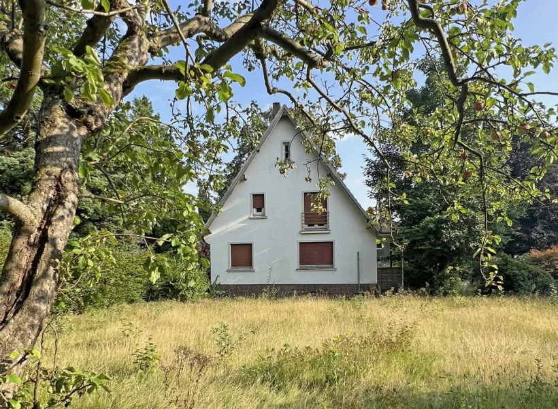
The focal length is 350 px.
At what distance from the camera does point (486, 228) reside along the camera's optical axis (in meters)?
3.04

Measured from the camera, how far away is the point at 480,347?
19.2 feet

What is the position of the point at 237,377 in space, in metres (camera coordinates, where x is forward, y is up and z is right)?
(4.64, -2.32, -0.55)

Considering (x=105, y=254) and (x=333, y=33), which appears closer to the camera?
(x=105, y=254)

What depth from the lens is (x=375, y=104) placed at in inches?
176

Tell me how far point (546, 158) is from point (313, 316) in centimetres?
765

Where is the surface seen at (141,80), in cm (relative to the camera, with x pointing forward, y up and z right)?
(262, 94, -105)

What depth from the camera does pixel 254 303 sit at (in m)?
13.1

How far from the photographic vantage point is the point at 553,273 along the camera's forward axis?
1656 cm

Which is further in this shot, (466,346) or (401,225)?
(401,225)

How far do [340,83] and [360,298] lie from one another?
996cm

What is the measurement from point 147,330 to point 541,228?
31.8m

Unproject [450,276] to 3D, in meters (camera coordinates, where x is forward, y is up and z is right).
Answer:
(16.56, -3.44, 8.24)

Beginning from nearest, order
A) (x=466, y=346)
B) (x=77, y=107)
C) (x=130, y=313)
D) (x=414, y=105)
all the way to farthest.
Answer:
(x=77, y=107), (x=466, y=346), (x=130, y=313), (x=414, y=105)

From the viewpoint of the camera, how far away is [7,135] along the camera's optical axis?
4.35 metres

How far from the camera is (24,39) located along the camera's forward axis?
1394mm

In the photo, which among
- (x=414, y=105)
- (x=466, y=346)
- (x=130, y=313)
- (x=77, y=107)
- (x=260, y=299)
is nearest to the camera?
(x=77, y=107)

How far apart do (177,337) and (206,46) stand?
5370mm

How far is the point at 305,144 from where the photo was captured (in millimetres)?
5379

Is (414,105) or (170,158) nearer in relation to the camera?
(170,158)

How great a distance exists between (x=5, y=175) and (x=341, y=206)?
1474 centimetres

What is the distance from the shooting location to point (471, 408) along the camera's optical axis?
3.43 metres

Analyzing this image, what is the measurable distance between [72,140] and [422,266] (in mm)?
18191
